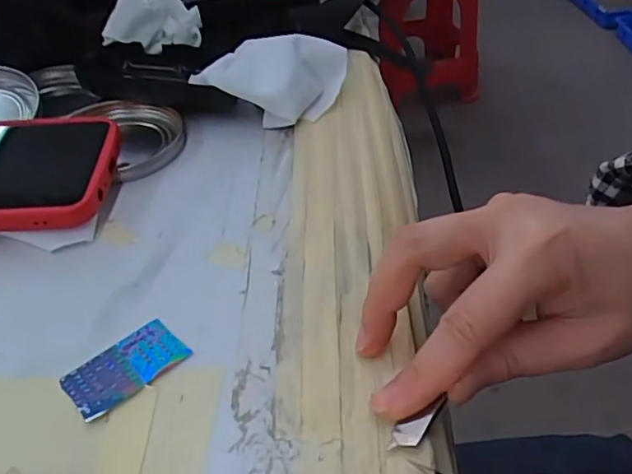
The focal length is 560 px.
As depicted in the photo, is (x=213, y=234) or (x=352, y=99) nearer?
(x=213, y=234)

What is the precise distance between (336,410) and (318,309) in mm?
47

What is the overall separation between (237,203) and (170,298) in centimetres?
7.2

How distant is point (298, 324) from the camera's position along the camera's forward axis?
23.9 cm

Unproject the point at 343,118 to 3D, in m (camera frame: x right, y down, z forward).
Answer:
(0.017, -0.073, 0.348)

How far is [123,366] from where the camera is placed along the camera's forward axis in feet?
0.75

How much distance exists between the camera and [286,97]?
345mm

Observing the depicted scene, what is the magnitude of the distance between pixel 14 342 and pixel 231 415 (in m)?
0.10

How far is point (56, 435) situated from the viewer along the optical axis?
209 mm

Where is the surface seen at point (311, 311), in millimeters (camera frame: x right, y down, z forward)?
(-2, 32, 241)

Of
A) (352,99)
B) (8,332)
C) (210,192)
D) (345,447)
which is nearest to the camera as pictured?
(345,447)

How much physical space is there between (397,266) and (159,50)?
0.27 m

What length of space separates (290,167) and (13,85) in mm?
193

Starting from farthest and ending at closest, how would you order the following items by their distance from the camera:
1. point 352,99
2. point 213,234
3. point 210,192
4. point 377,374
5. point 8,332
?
point 352,99, point 210,192, point 213,234, point 8,332, point 377,374

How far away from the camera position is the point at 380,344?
0.22m

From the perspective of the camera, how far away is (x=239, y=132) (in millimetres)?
359

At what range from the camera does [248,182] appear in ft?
1.05

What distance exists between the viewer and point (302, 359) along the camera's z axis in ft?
0.74

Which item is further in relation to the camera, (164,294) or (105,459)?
(164,294)

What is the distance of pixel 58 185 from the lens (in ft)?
1.48

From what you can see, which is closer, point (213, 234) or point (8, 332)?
point (8, 332)

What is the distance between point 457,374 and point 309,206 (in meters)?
0.12

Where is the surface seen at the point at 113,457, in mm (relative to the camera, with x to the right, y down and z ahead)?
(-71, 78, 201)
